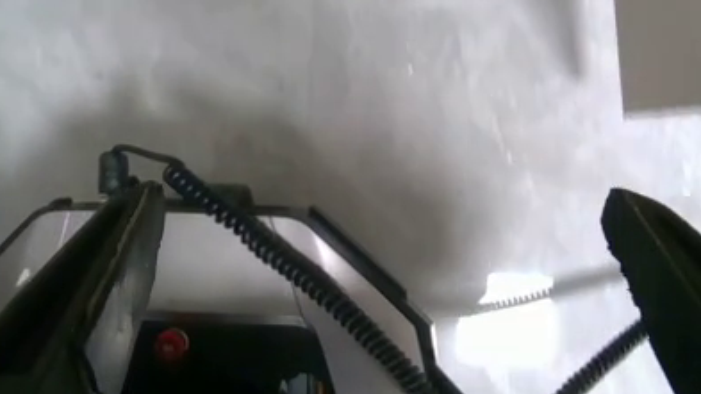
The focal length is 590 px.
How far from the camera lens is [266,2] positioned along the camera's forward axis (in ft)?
2.27

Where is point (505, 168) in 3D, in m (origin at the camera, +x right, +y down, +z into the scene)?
(0.191, -0.034, 0.719)

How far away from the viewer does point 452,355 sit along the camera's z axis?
29.65 inches

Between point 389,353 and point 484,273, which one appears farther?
point 484,273

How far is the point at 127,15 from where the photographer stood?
70.6cm

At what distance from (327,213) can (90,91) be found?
334 millimetres

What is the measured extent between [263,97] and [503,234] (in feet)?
1.13

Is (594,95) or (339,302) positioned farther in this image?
(594,95)

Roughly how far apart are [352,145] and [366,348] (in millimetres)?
302

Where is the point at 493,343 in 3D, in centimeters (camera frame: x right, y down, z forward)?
(18.5, 19.1, 74.9)

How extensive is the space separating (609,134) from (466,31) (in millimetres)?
214

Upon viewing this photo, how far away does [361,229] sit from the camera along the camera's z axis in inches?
28.90

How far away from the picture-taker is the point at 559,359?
748mm

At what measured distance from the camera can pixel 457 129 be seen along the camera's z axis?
2.335 feet

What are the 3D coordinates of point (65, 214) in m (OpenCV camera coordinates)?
(-0.243, 0.016, 0.491)

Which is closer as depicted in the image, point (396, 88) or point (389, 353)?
point (389, 353)

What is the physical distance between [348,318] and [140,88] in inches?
16.73

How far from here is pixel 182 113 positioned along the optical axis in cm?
72.6

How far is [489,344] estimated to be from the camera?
0.75m

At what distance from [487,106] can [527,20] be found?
0.11 meters

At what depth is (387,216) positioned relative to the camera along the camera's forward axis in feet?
2.40
